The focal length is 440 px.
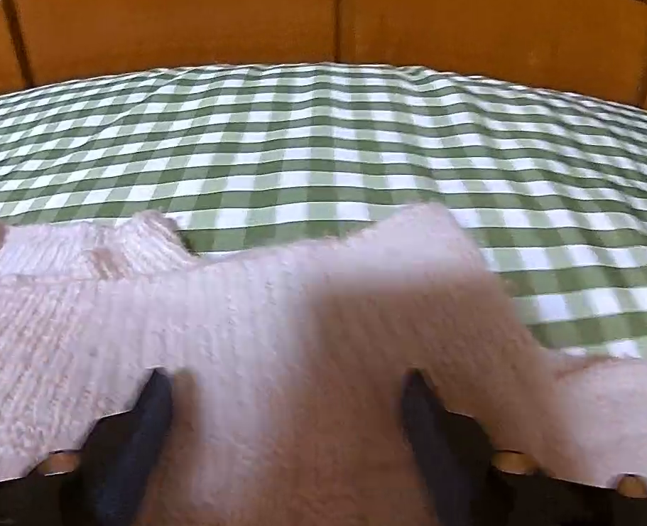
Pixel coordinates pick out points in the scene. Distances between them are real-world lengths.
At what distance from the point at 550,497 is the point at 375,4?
48.0 centimetres

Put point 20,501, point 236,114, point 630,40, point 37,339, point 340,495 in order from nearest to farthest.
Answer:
point 20,501
point 340,495
point 37,339
point 236,114
point 630,40

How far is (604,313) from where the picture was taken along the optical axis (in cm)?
17.3

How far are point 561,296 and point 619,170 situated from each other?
0.180 metres

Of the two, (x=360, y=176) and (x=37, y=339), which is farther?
(x=360, y=176)

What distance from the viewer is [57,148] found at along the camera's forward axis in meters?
0.285

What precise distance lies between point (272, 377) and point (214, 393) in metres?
0.018

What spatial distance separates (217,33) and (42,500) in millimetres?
496

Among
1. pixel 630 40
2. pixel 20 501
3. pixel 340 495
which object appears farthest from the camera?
pixel 630 40

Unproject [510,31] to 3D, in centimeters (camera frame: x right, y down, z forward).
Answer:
(22.3, -26.8, 42.8)

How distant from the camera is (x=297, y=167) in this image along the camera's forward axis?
0.251m

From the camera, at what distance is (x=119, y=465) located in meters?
0.076

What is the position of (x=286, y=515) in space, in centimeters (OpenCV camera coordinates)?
(-0.9, 6.5, 9.9)

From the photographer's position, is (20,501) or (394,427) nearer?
(20,501)

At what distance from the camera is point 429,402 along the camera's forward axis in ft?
0.334

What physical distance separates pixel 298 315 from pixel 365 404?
0.124 ft

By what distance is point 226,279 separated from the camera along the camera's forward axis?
0.511 feet

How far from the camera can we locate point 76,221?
21.6 cm

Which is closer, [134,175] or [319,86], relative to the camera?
[134,175]

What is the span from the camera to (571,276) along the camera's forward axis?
190mm

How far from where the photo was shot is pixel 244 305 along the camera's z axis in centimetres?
14.7

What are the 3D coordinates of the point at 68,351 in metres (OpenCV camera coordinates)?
(-0.089, 0.031, 0.134)

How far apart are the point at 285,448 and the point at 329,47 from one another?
45.3 centimetres
